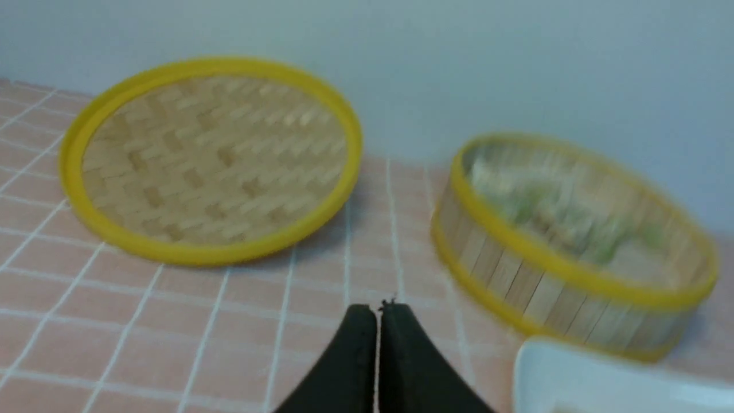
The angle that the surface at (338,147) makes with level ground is 32 degrees.
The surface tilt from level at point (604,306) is 89 degrees.
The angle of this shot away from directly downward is 60 degrees.
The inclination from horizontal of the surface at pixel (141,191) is 9 degrees.
